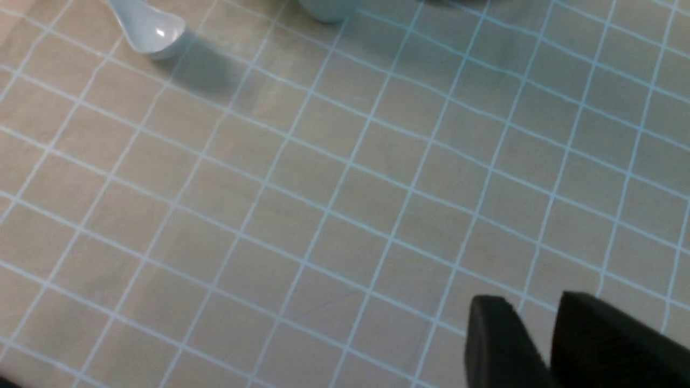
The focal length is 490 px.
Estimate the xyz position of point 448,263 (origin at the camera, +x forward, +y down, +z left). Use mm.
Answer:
(337, 42, -65)

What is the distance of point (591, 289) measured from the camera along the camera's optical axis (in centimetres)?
34.0

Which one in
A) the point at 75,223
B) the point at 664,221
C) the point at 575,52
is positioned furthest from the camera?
the point at 575,52

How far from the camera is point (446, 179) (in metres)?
0.353

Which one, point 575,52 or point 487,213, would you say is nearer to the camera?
point 487,213

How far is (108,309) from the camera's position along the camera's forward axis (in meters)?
0.312

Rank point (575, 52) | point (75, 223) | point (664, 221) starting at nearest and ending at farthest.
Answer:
point (75, 223) → point (664, 221) → point (575, 52)

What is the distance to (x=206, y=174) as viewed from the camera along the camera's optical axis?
341 millimetres

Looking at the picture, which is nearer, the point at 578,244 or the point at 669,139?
the point at 578,244

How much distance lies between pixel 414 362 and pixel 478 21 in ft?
0.871

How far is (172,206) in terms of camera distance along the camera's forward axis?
0.333m

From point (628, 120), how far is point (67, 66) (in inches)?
16.49

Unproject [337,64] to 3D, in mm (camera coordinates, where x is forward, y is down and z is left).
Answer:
(371, -105, 13)

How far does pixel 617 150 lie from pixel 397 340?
220 mm

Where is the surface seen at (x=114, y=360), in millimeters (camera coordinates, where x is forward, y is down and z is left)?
(304, 97, 149)

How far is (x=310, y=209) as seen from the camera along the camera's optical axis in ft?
1.115

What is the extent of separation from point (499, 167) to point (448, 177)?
0.039m

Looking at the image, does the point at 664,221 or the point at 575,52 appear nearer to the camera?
the point at 664,221

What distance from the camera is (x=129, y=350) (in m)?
0.307

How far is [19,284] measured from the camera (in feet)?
1.024

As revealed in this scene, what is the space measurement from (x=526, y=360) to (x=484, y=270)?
25.7 centimetres

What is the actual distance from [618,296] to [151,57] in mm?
366

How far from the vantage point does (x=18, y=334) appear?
0.304 meters
